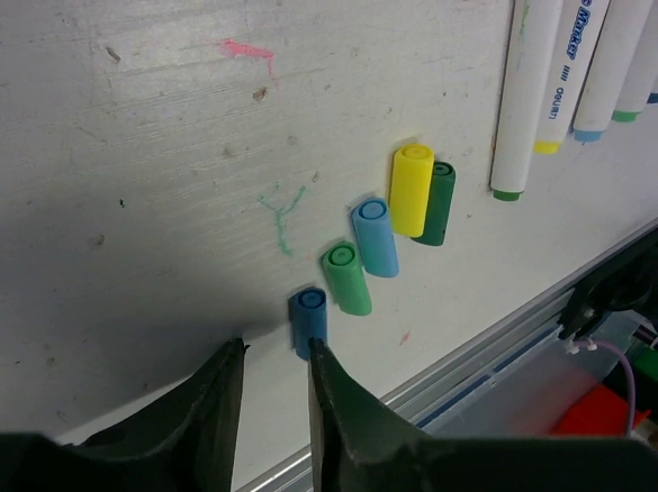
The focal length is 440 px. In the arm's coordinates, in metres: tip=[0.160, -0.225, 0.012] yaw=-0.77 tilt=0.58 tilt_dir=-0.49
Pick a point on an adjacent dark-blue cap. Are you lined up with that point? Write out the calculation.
Adjacent dark-blue cap: pixel (307, 316)
Going straight down, the gripper lands at: (267, 328)
Error right in the image: about 0.011 m
Error up in the image: about 0.008 m
Image right, in the arm's axes = (cos(yaw), sin(yaw)) = (cos(-0.77), sin(-0.77)) = (0.718, -0.696)
Image up, in the arm's axes = (-sin(yaw), cos(yaw)) = (0.696, 0.718)
Move = error right * image right + error up * image up = 0.011 * (0.718, -0.696) + 0.008 * (0.696, 0.718) = (0.013, -0.002) m
Goal = tip + move = (0.160, -0.225) + (0.013, -0.002) = (0.173, -0.227) m
Distance to move = sqrt(0.013^2 + (-0.002)^2) = 0.013 m
Lined up (within 0.02 m)? 0.013 < 0.02, so yes
